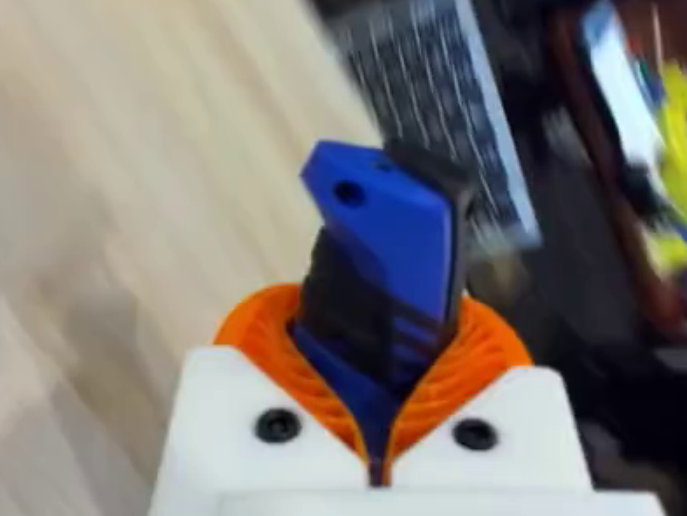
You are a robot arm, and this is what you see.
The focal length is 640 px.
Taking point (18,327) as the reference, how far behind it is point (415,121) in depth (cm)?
121.0
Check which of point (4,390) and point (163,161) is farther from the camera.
point (163,161)
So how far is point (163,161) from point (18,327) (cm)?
11.8
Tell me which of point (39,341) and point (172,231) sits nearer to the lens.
point (39,341)
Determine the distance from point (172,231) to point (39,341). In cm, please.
9.1
